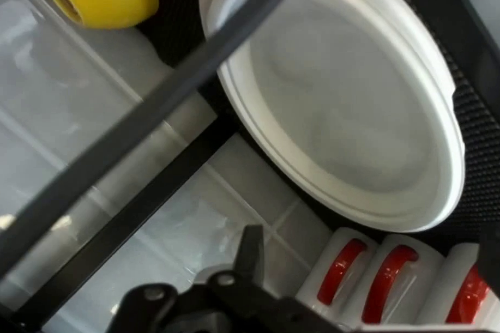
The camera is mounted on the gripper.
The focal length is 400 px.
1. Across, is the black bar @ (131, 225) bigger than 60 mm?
no
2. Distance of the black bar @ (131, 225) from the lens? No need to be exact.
44 cm
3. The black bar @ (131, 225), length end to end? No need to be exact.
30 cm
